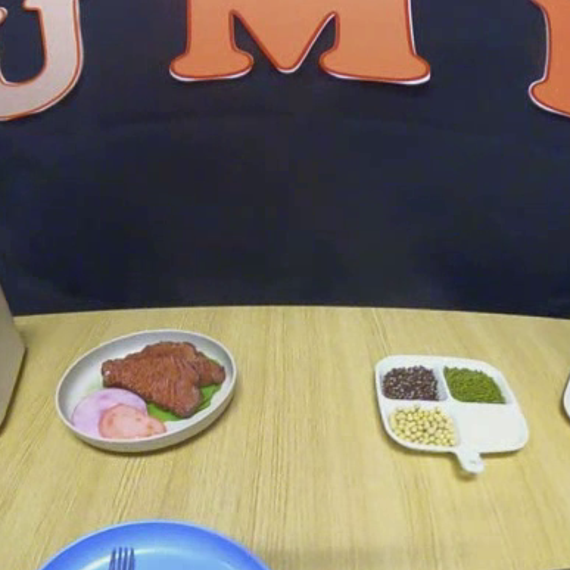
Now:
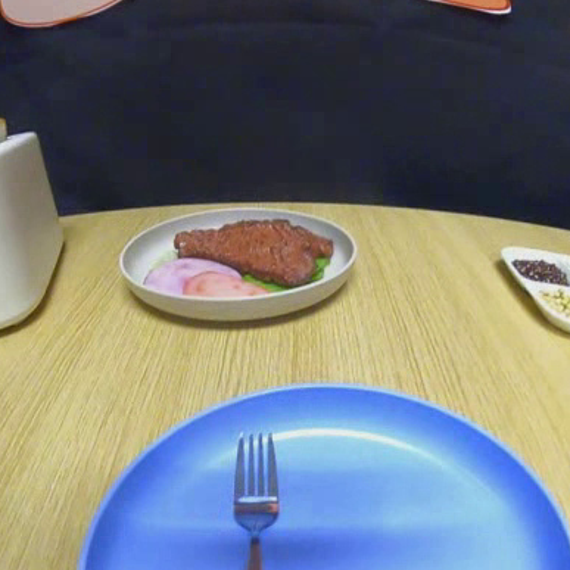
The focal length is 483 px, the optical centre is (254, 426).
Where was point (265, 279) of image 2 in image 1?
[163, 408]
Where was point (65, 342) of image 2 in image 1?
[18, 459]
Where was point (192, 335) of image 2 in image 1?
[103, 460]
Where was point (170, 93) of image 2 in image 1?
[115, 197]
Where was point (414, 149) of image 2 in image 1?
[333, 244]
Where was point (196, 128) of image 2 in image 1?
[140, 231]
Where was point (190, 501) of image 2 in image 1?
out of view
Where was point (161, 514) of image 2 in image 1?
out of view
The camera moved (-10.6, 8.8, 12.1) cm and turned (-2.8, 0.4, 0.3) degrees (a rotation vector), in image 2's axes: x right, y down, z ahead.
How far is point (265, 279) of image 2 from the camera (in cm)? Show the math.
In image 1: (163, 408)
Lens distortion: too large to triangulate
Estimated depth: about 36.9 cm
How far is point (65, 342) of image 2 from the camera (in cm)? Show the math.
In image 1: (18, 459)
Lens distortion: too large to triangulate
Estimated depth: about 33.3 cm
